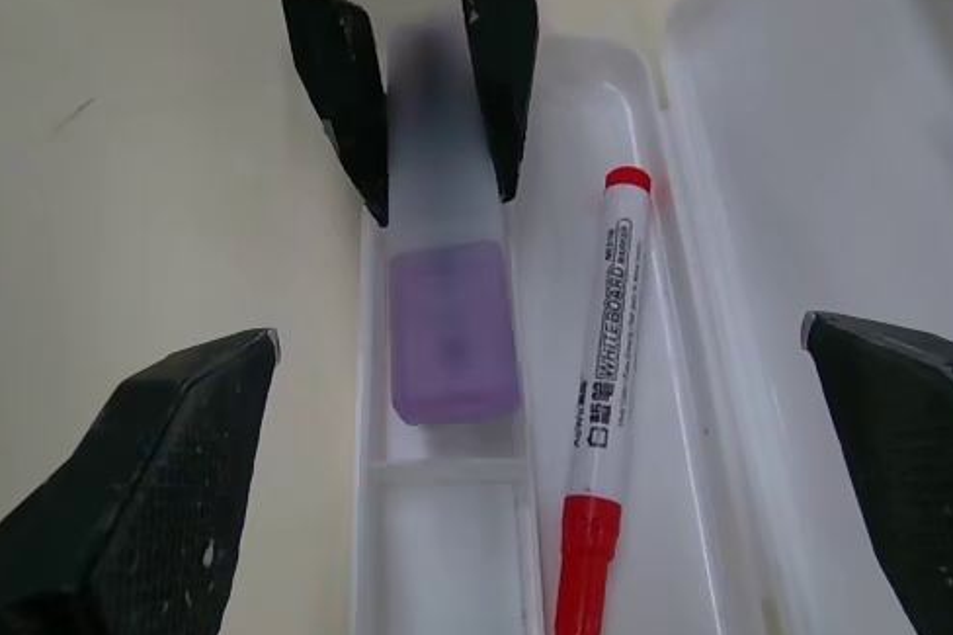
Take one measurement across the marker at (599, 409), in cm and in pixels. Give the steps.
Real span ≈ 1.2 cm
Edge pixels: (576, 406), (626, 413)
Apparent span = √((626 - 576)² + (413 - 406)²) = 50 px
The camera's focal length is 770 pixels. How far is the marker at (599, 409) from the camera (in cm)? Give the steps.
Distance from the camera = focal length · real span / apparent span = 770 · 1.2 / 50 = 18.5 cm
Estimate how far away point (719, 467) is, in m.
0.187
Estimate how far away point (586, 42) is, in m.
0.256
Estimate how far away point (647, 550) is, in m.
0.181
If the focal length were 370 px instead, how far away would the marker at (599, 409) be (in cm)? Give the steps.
Distance from the camera = focal length · real span / apparent span = 370 · 1.2 / 50 = 8.9 cm
